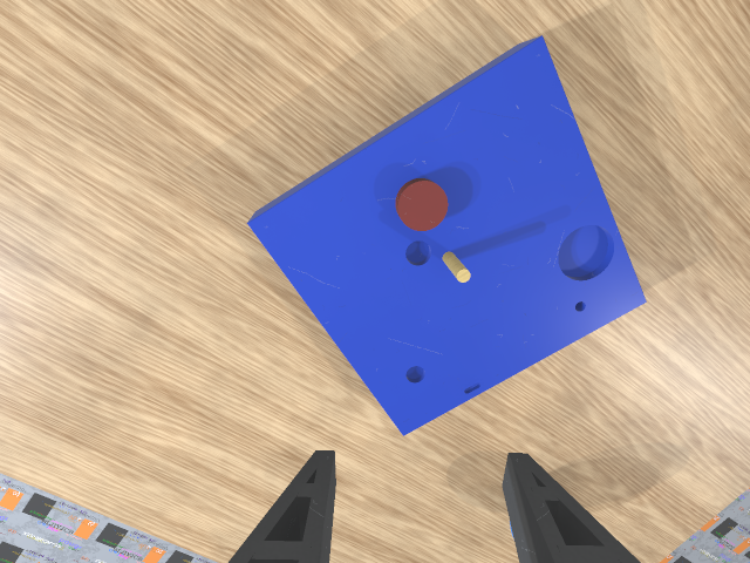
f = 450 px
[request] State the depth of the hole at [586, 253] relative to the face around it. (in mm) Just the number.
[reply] 8
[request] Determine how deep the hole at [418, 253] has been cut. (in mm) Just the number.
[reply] 7
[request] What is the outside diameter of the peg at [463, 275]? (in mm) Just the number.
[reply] 9
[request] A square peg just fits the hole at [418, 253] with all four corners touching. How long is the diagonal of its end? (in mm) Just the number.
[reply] 18
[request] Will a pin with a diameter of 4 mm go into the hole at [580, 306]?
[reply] yes
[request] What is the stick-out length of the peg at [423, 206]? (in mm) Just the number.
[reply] 12
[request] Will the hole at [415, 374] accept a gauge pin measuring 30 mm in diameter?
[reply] no
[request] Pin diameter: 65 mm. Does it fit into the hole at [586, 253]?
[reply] no
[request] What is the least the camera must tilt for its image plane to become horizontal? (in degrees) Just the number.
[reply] 21
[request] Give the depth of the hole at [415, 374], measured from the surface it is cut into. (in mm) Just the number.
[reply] 6
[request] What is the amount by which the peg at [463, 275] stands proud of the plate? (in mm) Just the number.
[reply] 38
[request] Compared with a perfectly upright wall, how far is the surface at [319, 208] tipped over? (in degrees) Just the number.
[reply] 90
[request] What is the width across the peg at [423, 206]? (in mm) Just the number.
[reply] 32
